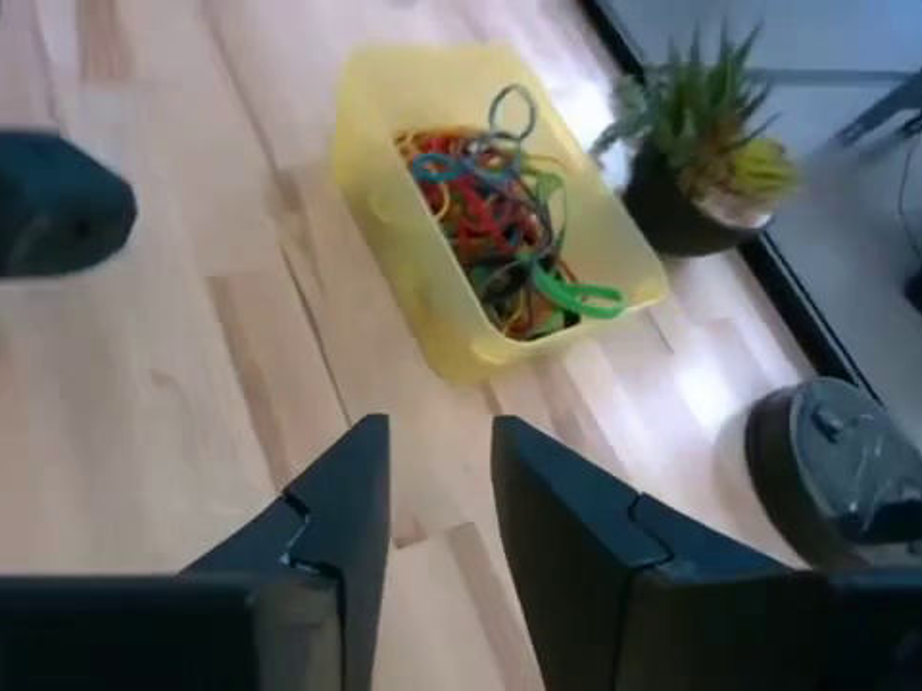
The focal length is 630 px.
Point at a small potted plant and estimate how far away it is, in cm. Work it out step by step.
Location: (711, 181)
Endpoints: (667, 62), (716, 249)
Span in pixels = sqrt((716 - 667)**2 + (249 - 62)**2) = 193 px
True span ~ 12.5 cm
Distance = focal length * true span / span in pixels = 630 * 12.5 / 193 = 40.8 cm
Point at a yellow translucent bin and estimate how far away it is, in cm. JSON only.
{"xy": [412, 87], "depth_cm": 37.1}
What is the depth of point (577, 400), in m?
0.36
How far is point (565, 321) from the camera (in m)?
0.35
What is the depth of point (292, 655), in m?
0.04
